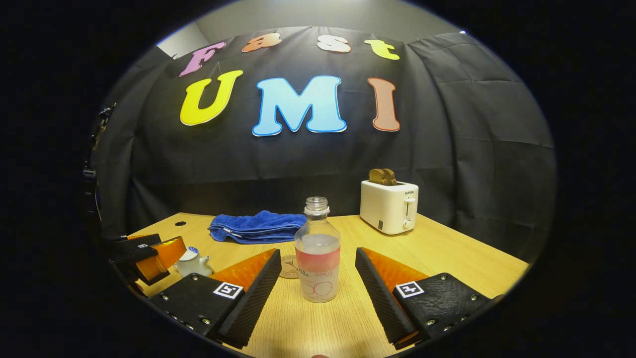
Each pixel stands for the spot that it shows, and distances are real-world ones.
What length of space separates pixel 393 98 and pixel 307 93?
39.9 centimetres

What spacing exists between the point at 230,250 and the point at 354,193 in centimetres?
50.1

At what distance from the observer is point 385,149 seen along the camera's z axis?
2.013 ft

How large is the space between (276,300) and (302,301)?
0.147 ft

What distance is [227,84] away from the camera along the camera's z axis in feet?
1.744

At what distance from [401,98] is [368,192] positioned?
0.557 m

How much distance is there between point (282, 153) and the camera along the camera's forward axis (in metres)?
0.593

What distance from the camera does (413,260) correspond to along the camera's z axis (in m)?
0.273

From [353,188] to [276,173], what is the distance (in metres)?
0.311

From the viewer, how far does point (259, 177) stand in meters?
0.601

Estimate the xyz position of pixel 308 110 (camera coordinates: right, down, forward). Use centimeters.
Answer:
(-4.4, -33.2, 57.7)

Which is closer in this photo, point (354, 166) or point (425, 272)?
point (425, 272)

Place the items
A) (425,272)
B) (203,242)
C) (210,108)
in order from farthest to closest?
(210,108) > (203,242) > (425,272)

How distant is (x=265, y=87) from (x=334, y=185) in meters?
0.577

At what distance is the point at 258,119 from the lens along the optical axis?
1.864 ft

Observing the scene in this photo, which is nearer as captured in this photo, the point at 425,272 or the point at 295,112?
the point at 425,272

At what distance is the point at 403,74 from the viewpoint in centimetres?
58.0

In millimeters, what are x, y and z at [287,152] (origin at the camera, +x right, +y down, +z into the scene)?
(-122, -135, 593)

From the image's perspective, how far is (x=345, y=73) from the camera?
570 mm

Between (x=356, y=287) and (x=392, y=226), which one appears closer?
(x=356, y=287)

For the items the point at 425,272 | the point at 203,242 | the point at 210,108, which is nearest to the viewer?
the point at 425,272

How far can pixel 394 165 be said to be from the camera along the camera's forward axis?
0.624 metres

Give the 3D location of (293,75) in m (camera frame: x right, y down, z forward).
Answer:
(-0.115, -0.554, 0.558)
